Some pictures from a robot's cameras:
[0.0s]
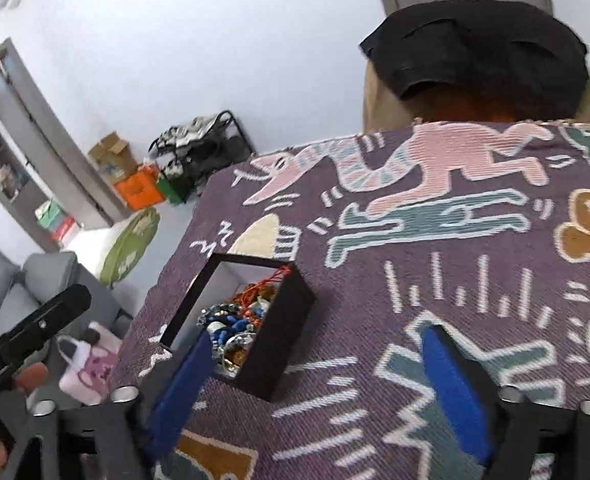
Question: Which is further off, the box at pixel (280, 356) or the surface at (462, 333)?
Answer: box at pixel (280, 356)

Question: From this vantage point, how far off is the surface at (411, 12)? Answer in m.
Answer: 0.498

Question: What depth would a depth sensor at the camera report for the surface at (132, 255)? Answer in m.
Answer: 2.062

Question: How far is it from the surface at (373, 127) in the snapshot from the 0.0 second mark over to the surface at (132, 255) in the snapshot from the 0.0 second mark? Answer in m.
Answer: 2.016

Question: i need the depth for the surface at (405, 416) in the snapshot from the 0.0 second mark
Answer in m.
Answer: 0.200

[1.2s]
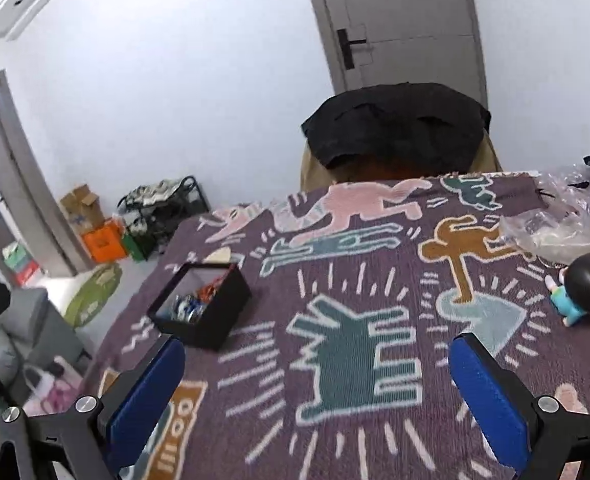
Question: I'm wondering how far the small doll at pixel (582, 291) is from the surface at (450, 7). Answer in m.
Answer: 1.732

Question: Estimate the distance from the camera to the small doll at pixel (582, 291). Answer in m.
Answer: 0.215

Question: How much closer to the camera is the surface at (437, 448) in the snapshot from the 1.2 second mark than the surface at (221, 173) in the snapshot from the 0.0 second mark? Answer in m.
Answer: 0.333

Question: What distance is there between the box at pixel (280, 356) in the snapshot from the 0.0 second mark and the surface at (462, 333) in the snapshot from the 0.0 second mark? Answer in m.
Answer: 0.157

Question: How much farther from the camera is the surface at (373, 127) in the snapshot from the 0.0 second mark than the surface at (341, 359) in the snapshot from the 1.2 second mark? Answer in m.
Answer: 0.260

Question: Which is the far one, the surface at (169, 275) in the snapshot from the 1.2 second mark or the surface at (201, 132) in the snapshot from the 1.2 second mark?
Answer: surface at (201, 132) in the snapshot from the 1.2 second mark

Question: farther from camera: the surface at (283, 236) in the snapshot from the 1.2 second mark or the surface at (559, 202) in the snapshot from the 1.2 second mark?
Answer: surface at (283, 236) in the snapshot from the 1.2 second mark

